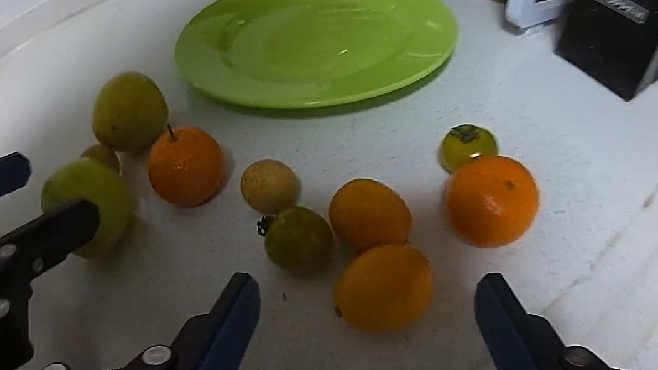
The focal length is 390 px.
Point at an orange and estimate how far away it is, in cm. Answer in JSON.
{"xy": [492, 198], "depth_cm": 15.3}
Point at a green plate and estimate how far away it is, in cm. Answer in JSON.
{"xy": [321, 37], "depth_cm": 29.2}
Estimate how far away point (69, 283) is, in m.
0.154
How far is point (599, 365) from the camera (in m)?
0.065
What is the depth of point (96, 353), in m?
0.132
